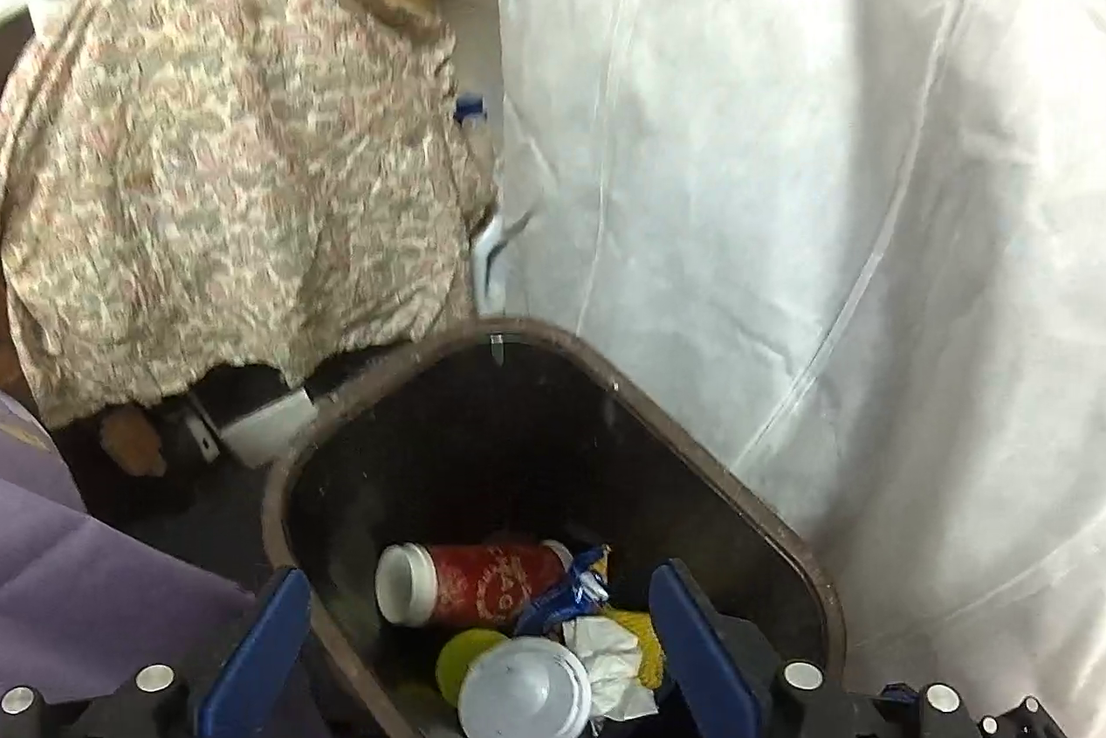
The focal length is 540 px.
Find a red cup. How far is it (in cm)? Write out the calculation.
Pixel: (478, 582)
Endpoints: (472, 545), (473, 627)
Size in pixels = √((473 − 472)² + (627 − 545)²) = 82 px
Real size ≈ 6.6 cm
Distance = focal length × real size ÷ size in pixels = 540 × 6.6 ÷ 82 = 43.5 cm
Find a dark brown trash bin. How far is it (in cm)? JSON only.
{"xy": [389, 409], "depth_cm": 31.4}
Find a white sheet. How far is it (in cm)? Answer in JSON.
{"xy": [828, 147], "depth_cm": 18.2}
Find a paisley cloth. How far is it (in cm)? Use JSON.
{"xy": [216, 171], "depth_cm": 43.9}
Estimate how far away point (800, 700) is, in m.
0.061
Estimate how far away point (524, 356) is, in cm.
32.6
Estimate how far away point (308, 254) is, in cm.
55.0
